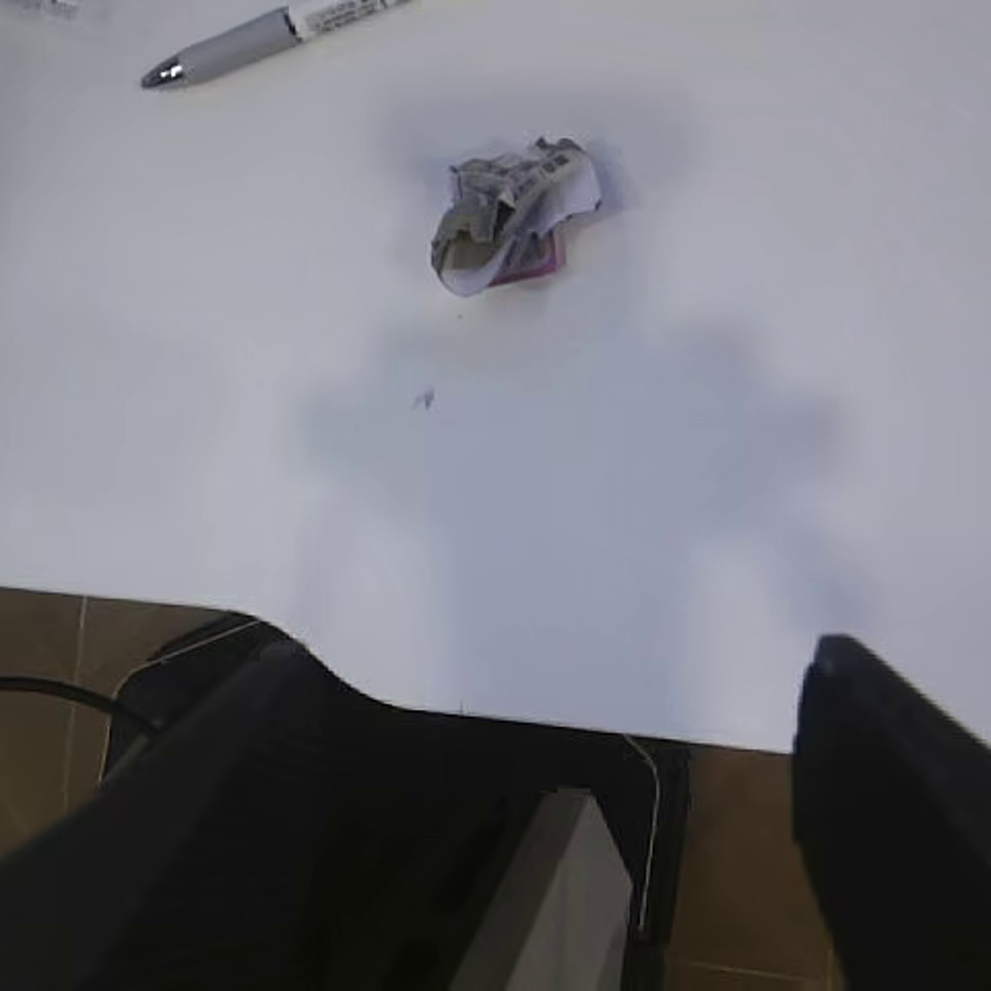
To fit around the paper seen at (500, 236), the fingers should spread 0.052m.
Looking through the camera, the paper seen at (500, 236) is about 0.299m away.
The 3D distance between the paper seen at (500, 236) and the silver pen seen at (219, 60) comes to 0.119m.
